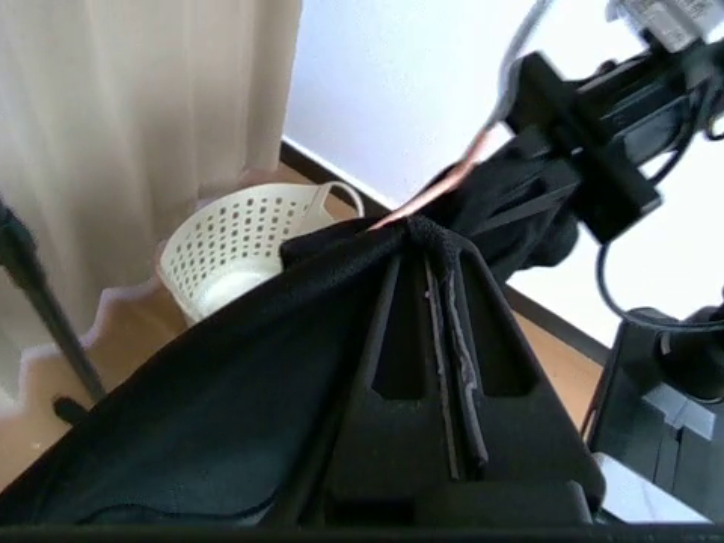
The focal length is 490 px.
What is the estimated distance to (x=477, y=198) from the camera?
0.749 feet

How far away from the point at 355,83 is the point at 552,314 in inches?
36.70

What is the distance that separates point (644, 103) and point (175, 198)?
1.128 metres

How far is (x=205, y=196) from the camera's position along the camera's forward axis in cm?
133.0

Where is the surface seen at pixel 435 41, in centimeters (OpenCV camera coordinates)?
(17.4, -53.8, 112.4)

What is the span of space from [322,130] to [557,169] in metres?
1.341

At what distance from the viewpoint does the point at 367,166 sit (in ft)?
4.970

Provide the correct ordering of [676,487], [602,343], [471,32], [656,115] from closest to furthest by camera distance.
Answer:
[656,115] → [676,487] → [471,32] → [602,343]

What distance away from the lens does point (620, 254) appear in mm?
1232

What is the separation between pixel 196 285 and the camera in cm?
125.5

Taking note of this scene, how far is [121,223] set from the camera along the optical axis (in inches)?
42.14

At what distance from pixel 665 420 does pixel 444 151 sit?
96.9cm

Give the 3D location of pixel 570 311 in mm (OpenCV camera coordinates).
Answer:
(663, 126, 1492)

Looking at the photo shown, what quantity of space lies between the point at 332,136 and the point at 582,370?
109.3 cm

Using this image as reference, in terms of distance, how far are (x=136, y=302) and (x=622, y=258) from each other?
1277 millimetres

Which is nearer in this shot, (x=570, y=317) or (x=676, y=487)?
(x=676, y=487)

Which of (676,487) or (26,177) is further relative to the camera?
(26,177)

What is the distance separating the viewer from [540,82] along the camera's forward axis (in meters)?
0.255

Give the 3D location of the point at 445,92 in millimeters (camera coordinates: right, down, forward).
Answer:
(212, -447, 1203)

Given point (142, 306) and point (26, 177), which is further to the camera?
point (142, 306)

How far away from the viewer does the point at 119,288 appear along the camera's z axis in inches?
49.57

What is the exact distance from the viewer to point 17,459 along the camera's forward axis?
1062 millimetres

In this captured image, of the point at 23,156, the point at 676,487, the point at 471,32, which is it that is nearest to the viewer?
the point at 676,487
